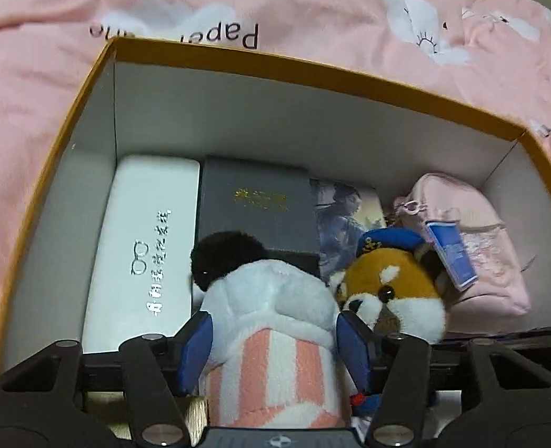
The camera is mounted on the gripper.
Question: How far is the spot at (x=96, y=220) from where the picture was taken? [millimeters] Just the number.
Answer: 210

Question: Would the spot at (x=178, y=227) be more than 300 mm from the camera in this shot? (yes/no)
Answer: No

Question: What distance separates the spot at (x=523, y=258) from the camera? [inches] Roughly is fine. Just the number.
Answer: 10

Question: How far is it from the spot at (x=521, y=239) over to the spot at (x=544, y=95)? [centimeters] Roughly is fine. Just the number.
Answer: 44

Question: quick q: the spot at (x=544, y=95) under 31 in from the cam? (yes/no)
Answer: Yes

